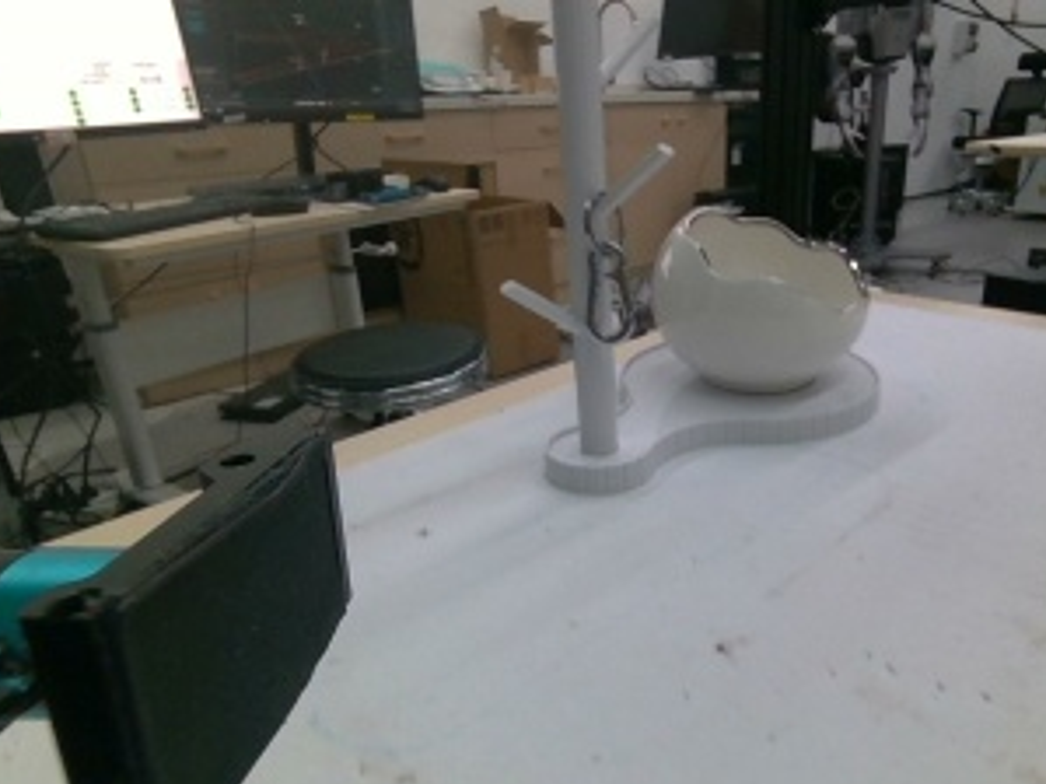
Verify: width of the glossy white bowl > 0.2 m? nope
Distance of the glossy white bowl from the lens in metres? roughly 0.420 m
